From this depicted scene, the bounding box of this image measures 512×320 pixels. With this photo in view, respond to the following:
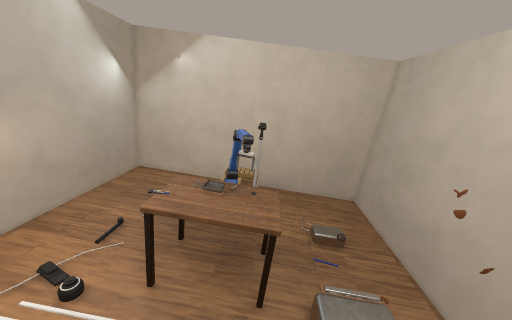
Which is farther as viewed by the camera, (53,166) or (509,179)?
(53,166)

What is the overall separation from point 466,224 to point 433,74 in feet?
5.41

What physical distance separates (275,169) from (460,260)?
2.46 meters

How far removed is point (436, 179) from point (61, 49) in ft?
13.68

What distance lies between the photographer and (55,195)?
2.34m

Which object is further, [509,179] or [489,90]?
[489,90]

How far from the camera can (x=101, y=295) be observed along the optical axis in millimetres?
1507

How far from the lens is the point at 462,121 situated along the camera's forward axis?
1836 mm

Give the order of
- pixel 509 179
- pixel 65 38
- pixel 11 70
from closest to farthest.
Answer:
pixel 509 179, pixel 11 70, pixel 65 38

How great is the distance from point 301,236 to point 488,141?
6.304ft

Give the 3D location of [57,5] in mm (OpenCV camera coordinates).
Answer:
(-2046, -1593, 2055)

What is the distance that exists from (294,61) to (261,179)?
203.3 centimetres

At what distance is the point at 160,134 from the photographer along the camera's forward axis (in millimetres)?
3596

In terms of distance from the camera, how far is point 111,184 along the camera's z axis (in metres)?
3.03

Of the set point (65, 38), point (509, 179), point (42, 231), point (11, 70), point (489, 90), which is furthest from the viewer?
point (65, 38)

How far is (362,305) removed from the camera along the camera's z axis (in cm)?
144.3

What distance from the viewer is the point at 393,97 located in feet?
9.71

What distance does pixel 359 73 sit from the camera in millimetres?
3026

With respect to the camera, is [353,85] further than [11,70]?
Yes

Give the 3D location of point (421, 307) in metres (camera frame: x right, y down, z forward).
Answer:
(1.483, 1.322, 1.787)

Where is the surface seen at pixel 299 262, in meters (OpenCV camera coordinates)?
(0.455, 1.073, 2.087)

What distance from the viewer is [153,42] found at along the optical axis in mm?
3149

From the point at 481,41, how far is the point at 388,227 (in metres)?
2.13
